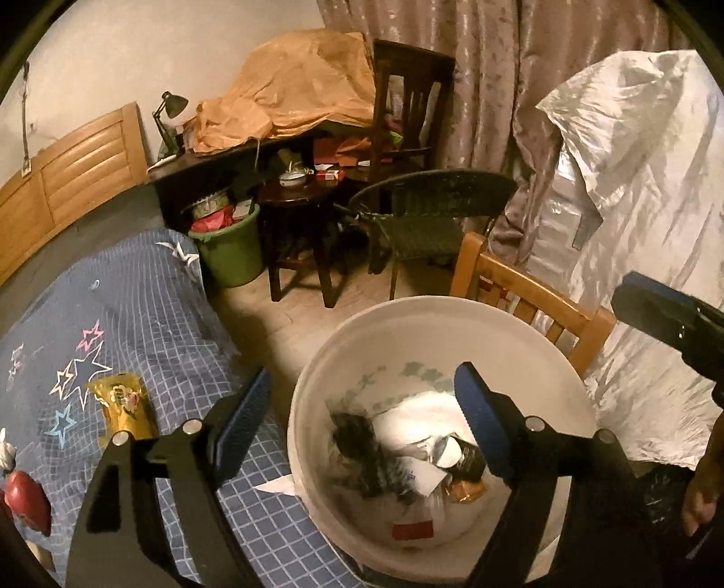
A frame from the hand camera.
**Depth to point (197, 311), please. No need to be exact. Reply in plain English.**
It's about 0.38 metres away.

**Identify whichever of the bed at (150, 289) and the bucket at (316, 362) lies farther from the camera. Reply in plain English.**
I'd go with the bed.

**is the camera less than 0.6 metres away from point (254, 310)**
No

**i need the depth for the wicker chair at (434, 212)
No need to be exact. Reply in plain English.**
Roughly 0.70 metres.

